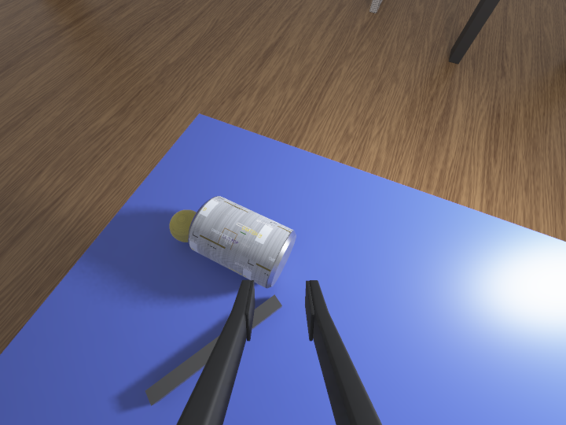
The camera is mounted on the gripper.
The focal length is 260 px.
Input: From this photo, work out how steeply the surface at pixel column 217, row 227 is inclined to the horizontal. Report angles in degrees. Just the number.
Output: 14
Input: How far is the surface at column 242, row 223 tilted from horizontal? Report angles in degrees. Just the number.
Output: 12
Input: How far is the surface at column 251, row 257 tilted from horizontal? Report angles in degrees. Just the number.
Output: 35
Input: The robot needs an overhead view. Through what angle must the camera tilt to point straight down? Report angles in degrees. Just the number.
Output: 27
